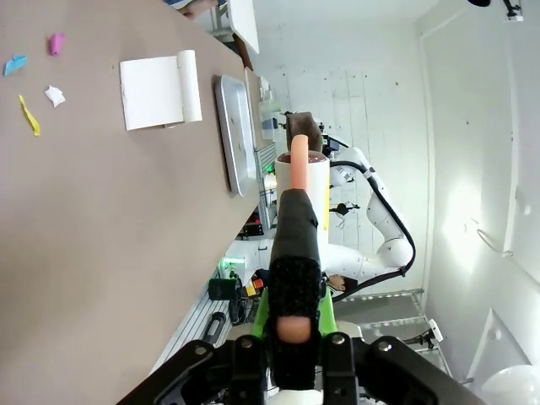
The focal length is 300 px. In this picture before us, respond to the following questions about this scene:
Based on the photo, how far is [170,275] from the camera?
482mm

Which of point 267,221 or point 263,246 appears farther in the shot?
point 267,221

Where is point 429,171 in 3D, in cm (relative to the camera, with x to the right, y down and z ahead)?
(210.1, -65.8, 380.0)

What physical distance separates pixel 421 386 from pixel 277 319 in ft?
0.188

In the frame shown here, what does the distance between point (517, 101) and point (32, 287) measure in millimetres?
2773

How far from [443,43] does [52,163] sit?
4008 mm

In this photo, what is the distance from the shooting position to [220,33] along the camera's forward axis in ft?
4.050

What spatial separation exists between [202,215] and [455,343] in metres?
3.456

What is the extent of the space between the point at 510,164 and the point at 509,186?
18.4 cm

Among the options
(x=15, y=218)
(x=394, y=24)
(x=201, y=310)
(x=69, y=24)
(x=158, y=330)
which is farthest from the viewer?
(x=394, y=24)

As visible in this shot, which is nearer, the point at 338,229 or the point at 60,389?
the point at 60,389

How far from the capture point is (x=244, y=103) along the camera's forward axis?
1.046 meters

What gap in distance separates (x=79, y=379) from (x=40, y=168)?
218mm

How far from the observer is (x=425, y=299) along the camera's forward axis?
402.4cm

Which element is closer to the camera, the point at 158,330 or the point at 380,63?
the point at 158,330

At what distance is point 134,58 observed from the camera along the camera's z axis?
0.390 m

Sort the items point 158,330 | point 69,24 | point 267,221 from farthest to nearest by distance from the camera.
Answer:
1. point 267,221
2. point 158,330
3. point 69,24

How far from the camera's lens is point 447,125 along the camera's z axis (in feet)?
10.362

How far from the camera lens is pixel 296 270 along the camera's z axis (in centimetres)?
10.9

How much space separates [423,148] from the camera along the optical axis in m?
3.745

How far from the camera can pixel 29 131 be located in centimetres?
21.2

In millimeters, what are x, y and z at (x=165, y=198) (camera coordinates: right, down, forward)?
(-185, -35, 489)

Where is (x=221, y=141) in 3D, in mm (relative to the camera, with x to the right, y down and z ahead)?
(-151, -216, 814)
